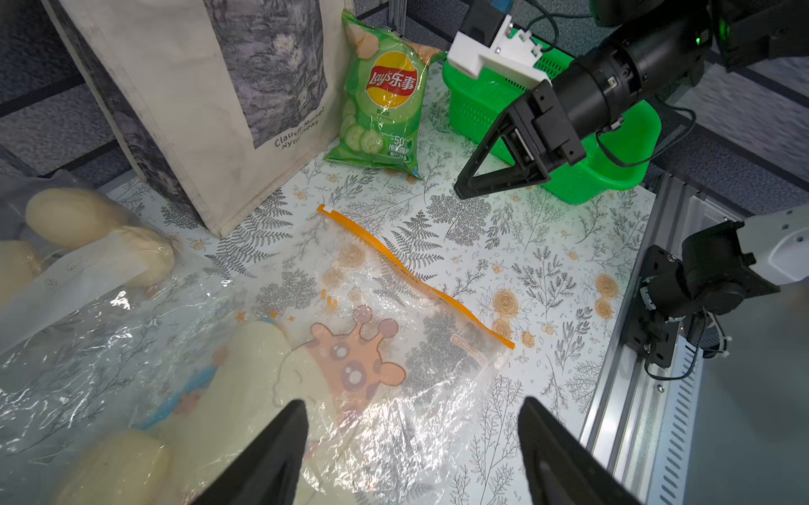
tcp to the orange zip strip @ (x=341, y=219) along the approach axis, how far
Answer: Around 35.6 cm.
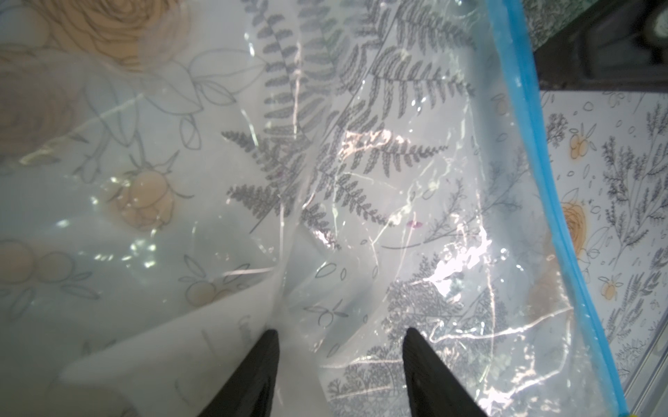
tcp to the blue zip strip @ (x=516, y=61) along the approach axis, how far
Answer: Around 7.5 cm.
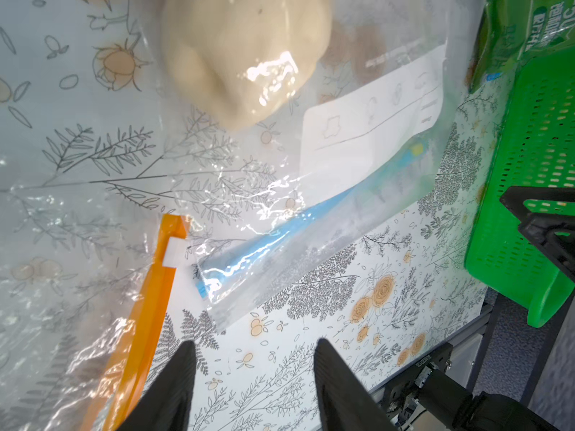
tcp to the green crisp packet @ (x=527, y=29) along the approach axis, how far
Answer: Around 20.4 cm.
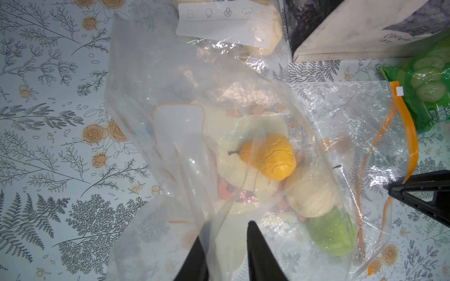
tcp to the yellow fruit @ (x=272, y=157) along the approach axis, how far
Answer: Around 12.4 cm.
